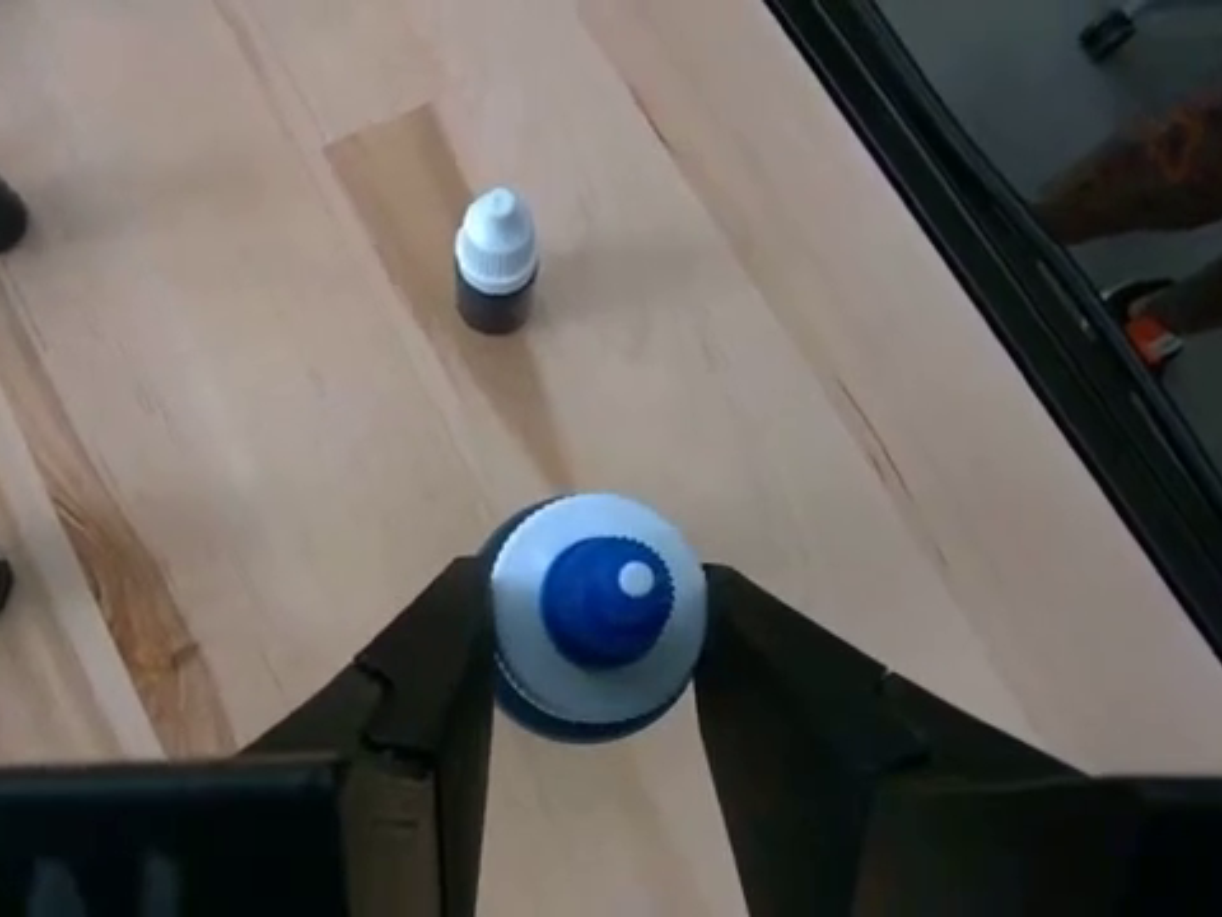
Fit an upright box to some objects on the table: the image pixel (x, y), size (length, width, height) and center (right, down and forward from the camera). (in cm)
black bottle with white cap: [497, 255]; [1.7, 1.3, 4.5]; [-2.5, -4.1, 18.2] cm

